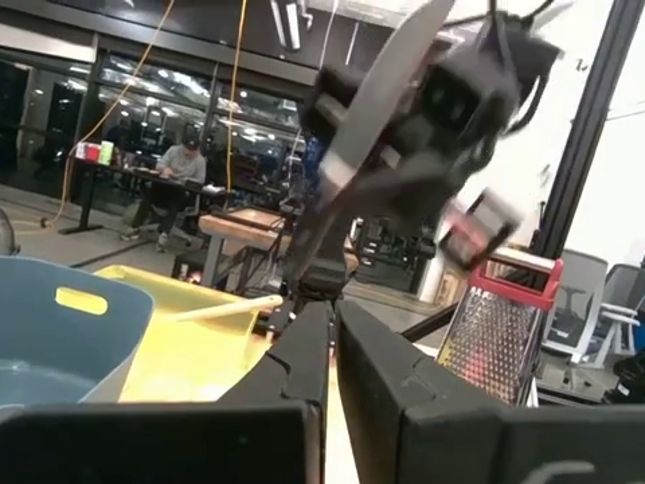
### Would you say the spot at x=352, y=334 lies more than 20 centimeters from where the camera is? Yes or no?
No

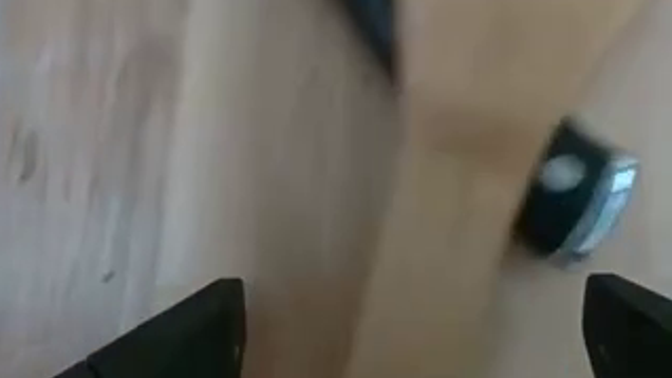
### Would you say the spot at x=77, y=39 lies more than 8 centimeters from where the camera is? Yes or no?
Yes

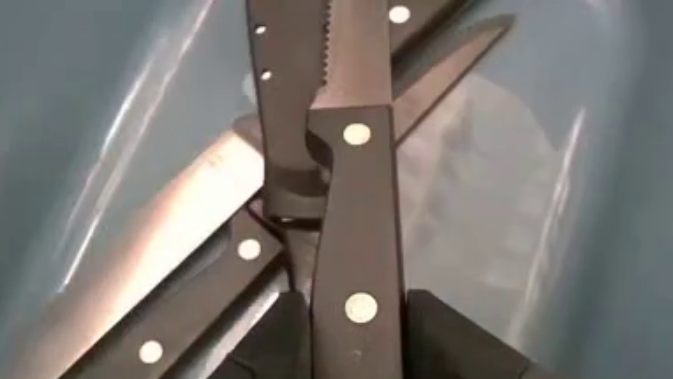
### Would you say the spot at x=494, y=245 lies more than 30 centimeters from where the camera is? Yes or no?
No

